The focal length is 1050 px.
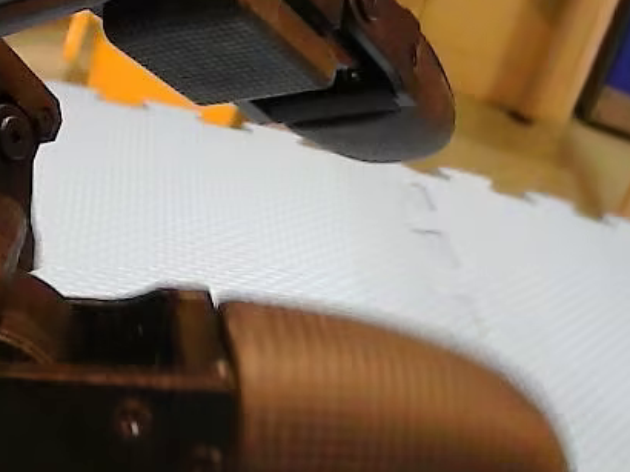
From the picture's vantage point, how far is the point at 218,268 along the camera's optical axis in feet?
1.363

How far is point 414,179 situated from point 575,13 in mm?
1794

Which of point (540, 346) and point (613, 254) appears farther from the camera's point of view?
point (613, 254)

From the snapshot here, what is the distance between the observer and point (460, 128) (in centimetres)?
218.4

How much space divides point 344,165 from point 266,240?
0.105m

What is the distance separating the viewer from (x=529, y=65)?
90.87 inches

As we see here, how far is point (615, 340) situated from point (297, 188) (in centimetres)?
17.1

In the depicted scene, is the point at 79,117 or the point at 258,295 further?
the point at 79,117

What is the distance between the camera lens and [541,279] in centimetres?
51.3

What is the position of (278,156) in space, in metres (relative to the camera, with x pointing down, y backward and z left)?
(-0.040, -0.522, 0.018)

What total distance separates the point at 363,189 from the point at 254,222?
0.282ft

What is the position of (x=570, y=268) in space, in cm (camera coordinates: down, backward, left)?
(1.6, -53.7, -13.5)

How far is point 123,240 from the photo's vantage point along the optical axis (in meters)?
0.410

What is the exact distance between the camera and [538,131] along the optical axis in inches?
92.05

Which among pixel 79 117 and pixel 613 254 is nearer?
pixel 79 117

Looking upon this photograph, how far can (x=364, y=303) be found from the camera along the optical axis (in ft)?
1.414

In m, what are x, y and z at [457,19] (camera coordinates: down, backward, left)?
(-0.482, -2.250, -0.314)

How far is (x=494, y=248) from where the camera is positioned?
0.523 m

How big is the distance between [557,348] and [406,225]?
0.321 ft

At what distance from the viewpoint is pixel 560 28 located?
2241mm

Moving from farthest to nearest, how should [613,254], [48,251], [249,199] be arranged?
[613,254] → [249,199] → [48,251]

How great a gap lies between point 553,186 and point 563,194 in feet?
0.098

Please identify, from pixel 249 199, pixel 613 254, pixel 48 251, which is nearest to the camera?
pixel 48 251
